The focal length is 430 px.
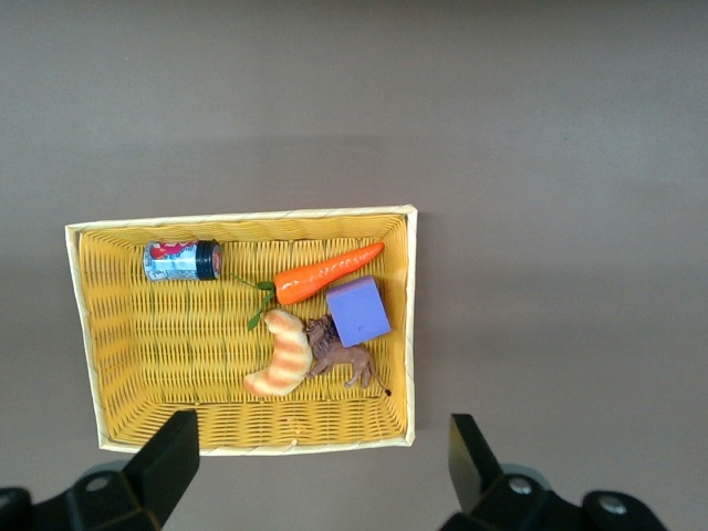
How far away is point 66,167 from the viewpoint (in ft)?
1.72

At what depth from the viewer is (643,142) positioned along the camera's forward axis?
20.84 inches

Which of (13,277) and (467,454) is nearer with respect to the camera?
(467,454)

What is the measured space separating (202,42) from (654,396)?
74.2 centimetres

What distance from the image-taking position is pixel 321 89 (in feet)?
1.68

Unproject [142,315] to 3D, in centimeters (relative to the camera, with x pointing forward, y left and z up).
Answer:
(55.1, 27.7, -6.3)

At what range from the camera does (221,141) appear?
521mm

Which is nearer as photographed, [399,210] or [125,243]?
[399,210]

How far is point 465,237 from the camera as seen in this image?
21.43 inches

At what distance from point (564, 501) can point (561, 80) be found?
21.14 inches

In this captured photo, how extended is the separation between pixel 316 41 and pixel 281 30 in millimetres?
43

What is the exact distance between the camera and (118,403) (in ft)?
1.77

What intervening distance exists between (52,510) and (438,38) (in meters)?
0.55

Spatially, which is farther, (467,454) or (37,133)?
(37,133)

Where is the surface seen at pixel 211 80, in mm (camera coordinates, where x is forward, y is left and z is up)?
(509, 173, 224)

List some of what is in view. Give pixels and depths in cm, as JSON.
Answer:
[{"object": "yellow basket", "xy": [406, 332], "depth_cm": 49.5}]

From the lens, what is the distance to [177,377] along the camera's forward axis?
0.57 m

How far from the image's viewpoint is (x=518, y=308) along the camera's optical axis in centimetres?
55.9
